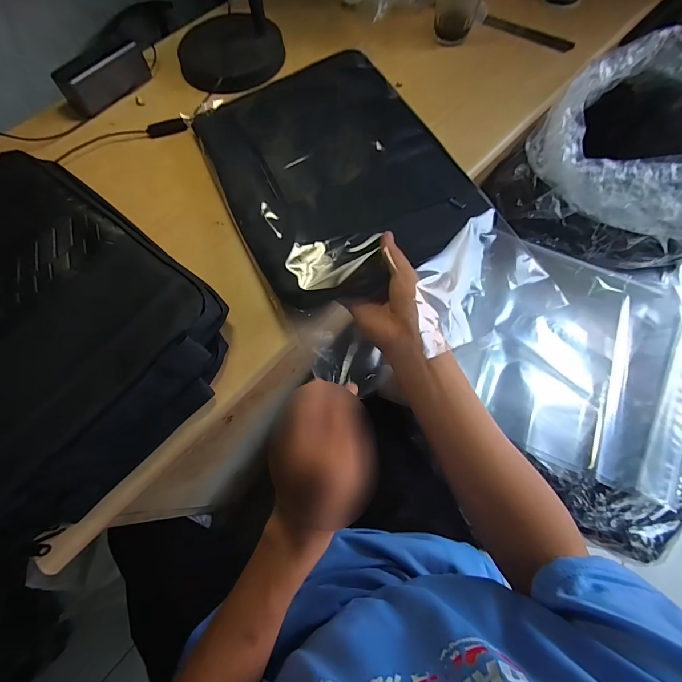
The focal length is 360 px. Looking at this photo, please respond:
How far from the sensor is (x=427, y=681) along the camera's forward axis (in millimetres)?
224

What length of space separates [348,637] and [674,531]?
1.417ft

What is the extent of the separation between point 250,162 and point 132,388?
12.42 inches

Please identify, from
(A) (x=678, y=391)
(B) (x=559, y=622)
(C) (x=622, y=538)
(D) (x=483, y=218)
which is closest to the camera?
(B) (x=559, y=622)

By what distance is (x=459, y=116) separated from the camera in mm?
526

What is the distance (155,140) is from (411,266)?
17.23 inches

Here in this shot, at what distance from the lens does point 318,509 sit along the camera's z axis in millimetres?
298

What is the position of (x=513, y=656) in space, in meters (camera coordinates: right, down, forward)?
(0.107, 0.198, 0.233)

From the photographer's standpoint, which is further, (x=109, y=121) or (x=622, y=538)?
(x=109, y=121)

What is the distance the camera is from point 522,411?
0.51 metres

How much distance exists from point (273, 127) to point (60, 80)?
0.33 m

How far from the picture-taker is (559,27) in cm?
60.0

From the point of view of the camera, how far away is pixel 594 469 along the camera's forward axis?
46.9 centimetres

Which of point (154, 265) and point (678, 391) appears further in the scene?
point (678, 391)

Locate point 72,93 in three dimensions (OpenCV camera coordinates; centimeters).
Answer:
(-39.6, -36.3, 50.2)

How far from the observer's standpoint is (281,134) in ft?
1.55

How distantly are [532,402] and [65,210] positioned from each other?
24.61 inches

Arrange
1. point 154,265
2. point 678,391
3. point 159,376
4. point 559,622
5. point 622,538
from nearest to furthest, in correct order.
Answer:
point 559,622, point 159,376, point 154,265, point 622,538, point 678,391

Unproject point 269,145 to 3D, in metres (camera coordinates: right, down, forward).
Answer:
(-0.095, -0.254, 0.463)

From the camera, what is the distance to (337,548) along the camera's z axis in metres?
0.43

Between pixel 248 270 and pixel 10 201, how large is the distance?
271 mm

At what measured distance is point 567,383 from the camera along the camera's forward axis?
0.52 meters

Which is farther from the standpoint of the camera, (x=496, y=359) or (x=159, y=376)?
(x=496, y=359)
